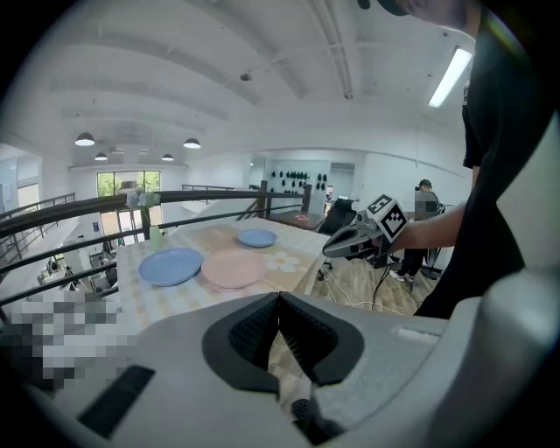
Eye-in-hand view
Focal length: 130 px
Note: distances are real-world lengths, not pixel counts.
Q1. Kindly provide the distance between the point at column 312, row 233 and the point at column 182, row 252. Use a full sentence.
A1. Taking depth into account, the point at column 312, row 233 and the point at column 182, row 252 are 0.93 m apart.

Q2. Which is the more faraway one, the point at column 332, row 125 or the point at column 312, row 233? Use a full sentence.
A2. In terms of distance to the camera, between the point at column 332, row 125 and the point at column 312, row 233 the larger belongs to the point at column 332, row 125.

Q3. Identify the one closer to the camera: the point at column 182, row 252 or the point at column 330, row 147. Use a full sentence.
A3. Of the point at column 182, row 252 and the point at column 330, row 147, the lower depth value goes to the point at column 182, row 252.

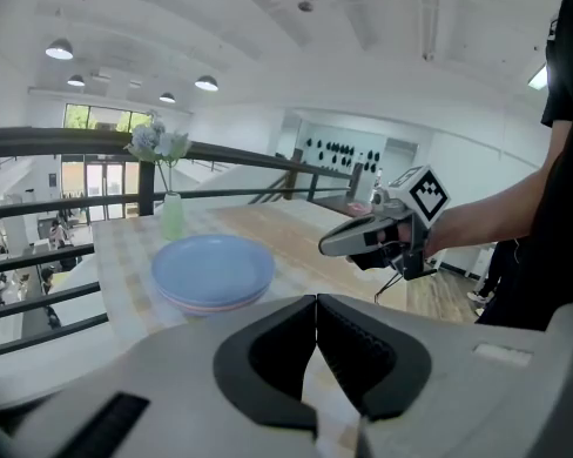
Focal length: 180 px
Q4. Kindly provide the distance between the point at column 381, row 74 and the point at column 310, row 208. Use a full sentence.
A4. Taking depth into account, the point at column 381, row 74 and the point at column 310, row 208 are 3.07 m apart.

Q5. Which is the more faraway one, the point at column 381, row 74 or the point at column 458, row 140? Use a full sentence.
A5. In terms of distance to the camera, between the point at column 381, row 74 and the point at column 458, row 140 the larger belongs to the point at column 381, row 74.

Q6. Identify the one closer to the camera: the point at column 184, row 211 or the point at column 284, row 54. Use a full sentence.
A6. Of the point at column 184, row 211 and the point at column 284, row 54, the lower depth value goes to the point at column 184, row 211.

